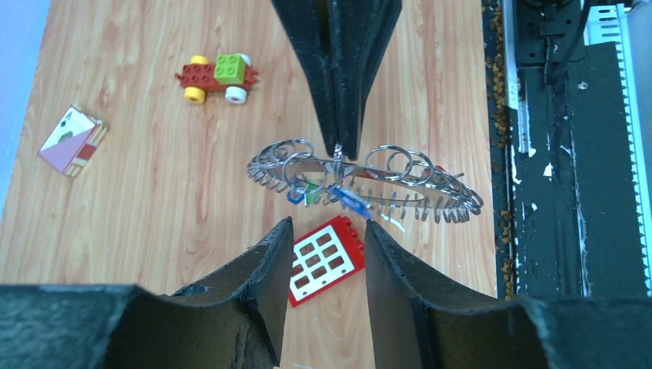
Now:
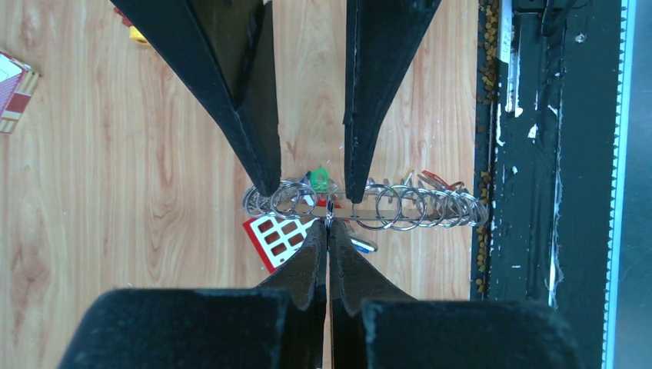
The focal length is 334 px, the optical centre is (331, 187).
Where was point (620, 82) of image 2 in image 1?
[628, 123]
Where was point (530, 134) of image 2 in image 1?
[546, 173]
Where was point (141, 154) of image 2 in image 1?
[182, 195]
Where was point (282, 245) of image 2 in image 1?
[305, 278]
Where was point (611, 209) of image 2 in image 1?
[642, 246]
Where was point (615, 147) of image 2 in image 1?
[635, 183]
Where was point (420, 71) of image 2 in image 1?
[435, 118]
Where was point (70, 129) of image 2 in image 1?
[124, 173]
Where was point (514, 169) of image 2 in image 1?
[534, 206]
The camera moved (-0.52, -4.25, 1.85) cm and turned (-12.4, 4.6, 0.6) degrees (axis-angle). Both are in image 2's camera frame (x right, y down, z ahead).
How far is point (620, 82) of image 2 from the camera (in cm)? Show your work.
In image 1: (628, 123)
Lens distortion: small
With the camera's turn undone = (628, 123) rotated by (12.4, -4.6, -0.6) degrees = (599, 48)
Disparity in y = 48 - 82 = -34 px
Pixels from centre = 48 - 187 = -139 px
Depth = (focal length × move down - pixels from centre × move ahead) / disparity = (334 × (-4.25) - (-139) × 1.85) / (-34) = (-1419.5 - (-257.15)) / (-34) = -1162.35 / (-34) = 34.2 cm
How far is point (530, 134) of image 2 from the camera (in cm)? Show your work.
In image 1: (546, 173)
Lens distortion: small
With the camera's turn undone = (546, 173) rotated by (12.4, -4.6, -0.6) degrees = (516, 99)
Disparity in y = 99 - 134 = -35 px
Pixels from centre = 99 - 187 = -88 px
Depth = (focal length × move down - pixels from centre × move ahead) / disparity = (334 × (-4.25) - (-88) × 1.85) / (-35) = (-1419.5 - (-162.8)) / (-35) = -1256.7 / (-35) = 35.9 cm
